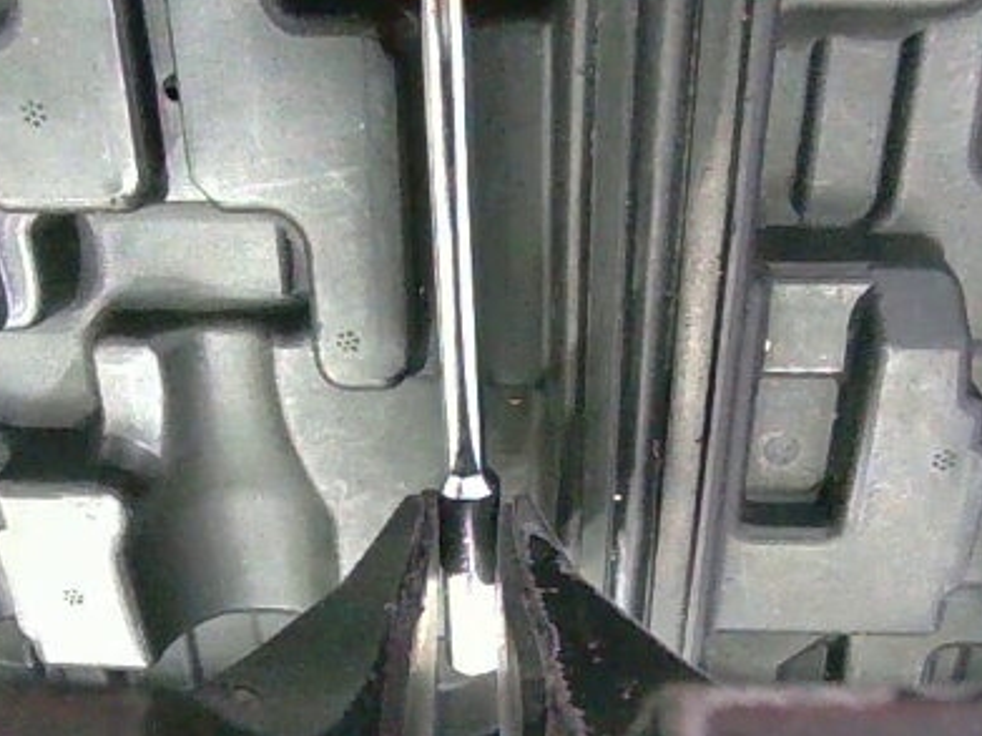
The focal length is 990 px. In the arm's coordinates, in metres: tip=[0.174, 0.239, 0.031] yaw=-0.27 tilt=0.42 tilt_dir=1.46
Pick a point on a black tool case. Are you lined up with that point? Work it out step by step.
Black tool case: at (870, 91)
Spot straight below the gripper: (470, 501)
Gap right in the image ~ 0.056 m
Gap up in the image ~ 0.059 m
Image right, in the arm's axes = (cos(yaw), sin(yaw)) = (cos(-0.27), sin(-0.27)) = (0.964, -0.267)
Image up, in the arm's axes = (-sin(yaw), cos(yaw)) = (0.267, 0.964)
Move = gap right * image right + gap up * image up = 0.056 * (0.964, -0.267) + 0.059 * (0.267, 0.964) = (0.070, 0.042) m
New position = tip + move = (0.174, 0.239) + (0.070, 0.042) = (0.244, 0.281) m
Length of the move = sqrt(0.070**2 + 0.042**2) = 0.082 m
Lined up (within 0.02 m)? 0.082 >= 0.02, so no
